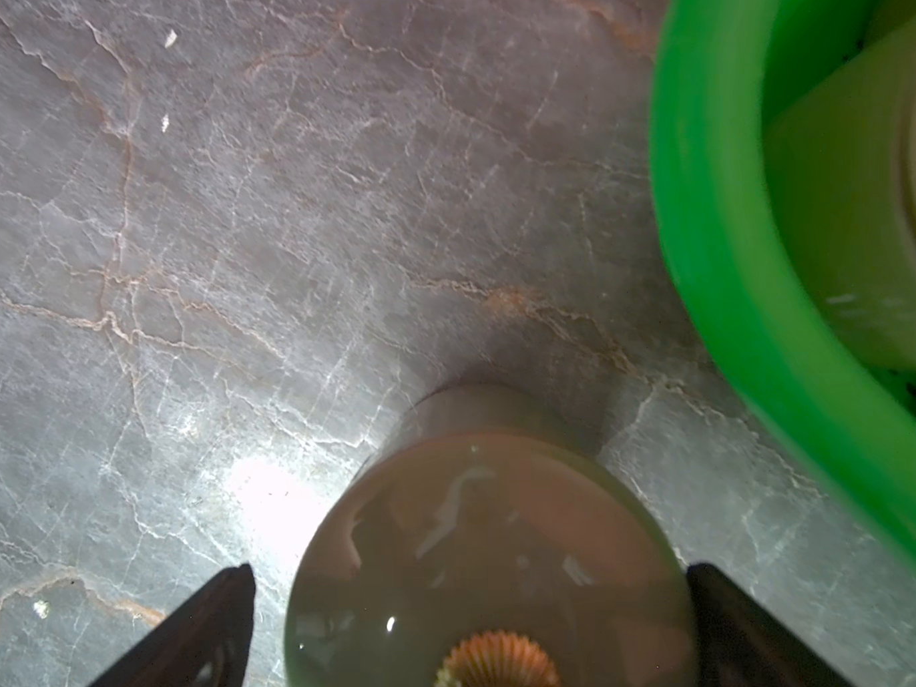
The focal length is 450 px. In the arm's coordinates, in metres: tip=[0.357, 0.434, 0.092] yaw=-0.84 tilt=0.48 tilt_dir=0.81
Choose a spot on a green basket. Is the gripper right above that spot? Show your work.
Green basket: pixel (771, 8)
Going straight down, the gripper lands at: (460, 594)
Offset right in the picture ≈ 0.048 m
Offset up in the picture ≈ 0.098 m
Picture right, in the arm's axes = (cos(yaw), sin(yaw)) = (cos(-0.84), sin(-0.84)) = (0.667, -0.745)
Picture up, in the arm's axes = (-sin(yaw), cos(yaw)) = (0.745, 0.667)
Move = offset right · picture right + offset up · picture up = 0.048 · (0.667, -0.745) + 0.098 · (0.745, 0.667) = (0.105, 0.030) m
Goal = tip + move = (0.357, 0.434) + (0.105, 0.030) = (0.462, 0.464) m
Distance to move = √(0.105² + 0.030²) = 0.109 m
Lined up (within 0.02 m)? 0.109 ≥ 0.02, so no
